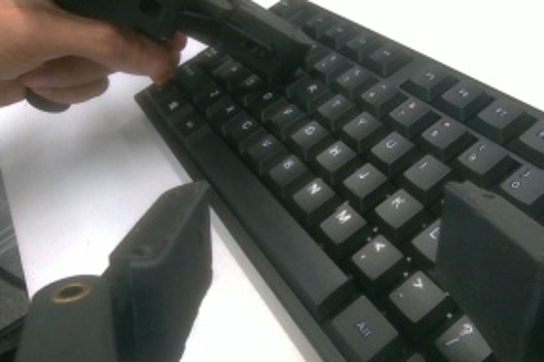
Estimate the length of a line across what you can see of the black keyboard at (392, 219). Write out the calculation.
Real size ≈ 12.6 cm
Edge pixels: (281, 301), (539, 112)
Size in pixels = √((539 - 281)² + (301 - 112)²) = 320 px
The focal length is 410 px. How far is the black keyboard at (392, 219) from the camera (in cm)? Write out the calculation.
Depth = focal length · real size / size in pixels = 410 · 12.6 / 320 = 16.1 cm
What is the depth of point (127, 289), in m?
0.07
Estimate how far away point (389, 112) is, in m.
0.19
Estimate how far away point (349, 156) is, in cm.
17.4
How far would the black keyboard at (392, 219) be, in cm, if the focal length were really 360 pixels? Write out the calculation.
Depth = focal length · real size / size in pixels = 360 · 12.6 / 320 = 14.2 cm
